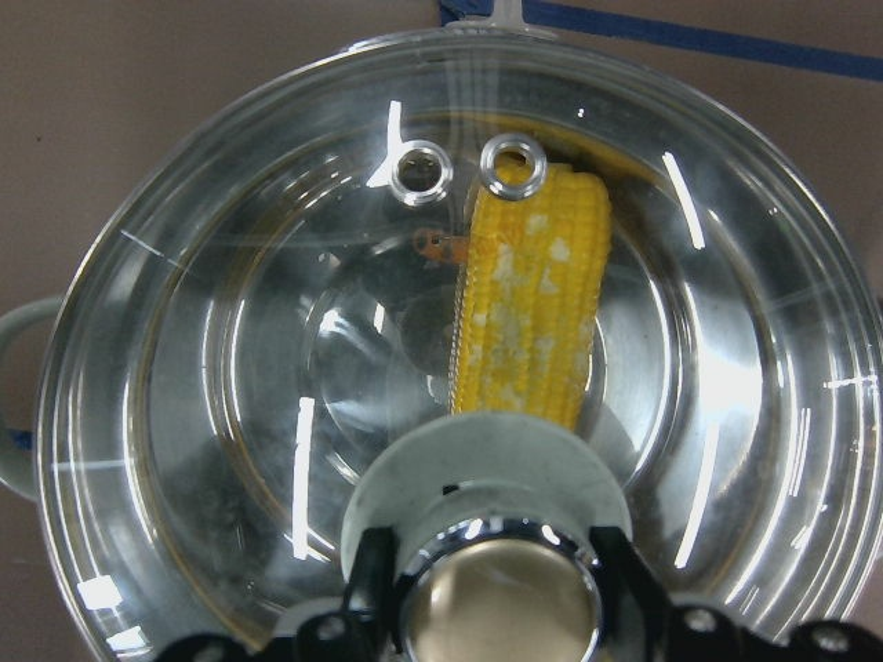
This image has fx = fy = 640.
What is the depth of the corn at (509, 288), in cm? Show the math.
Actual size: about 4.9 cm
Endpoints: (461, 281), (596, 303)
Apparent size = sqrt((596 - 461)^2 + (303 - 281)^2) = 137 px
Distance = focal length * actual size / apparent size = 640 * 4.9 / 137 = 22.9 cm
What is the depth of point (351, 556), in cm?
15.3
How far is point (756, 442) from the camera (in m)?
0.22
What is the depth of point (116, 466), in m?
0.20
